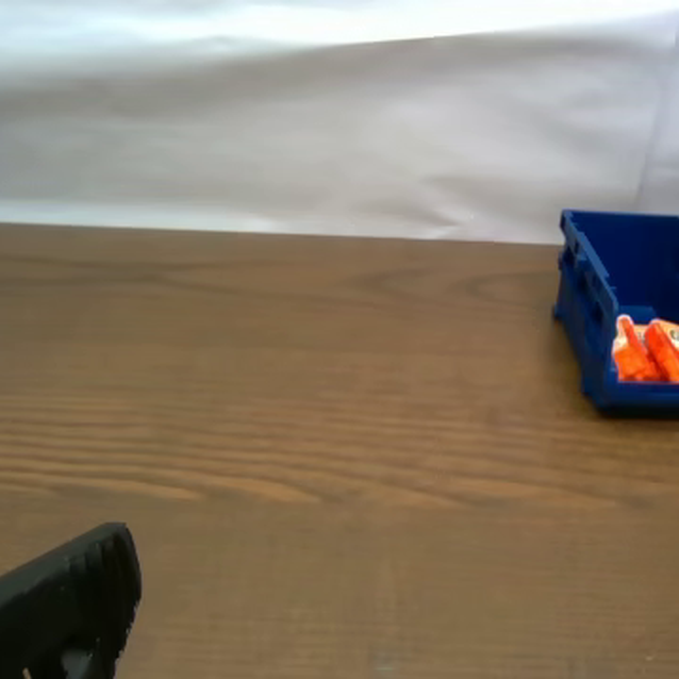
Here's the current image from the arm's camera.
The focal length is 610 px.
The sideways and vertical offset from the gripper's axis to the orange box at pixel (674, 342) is 14 cm right and 10 cm down.
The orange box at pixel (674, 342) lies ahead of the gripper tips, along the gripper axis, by 29 cm.
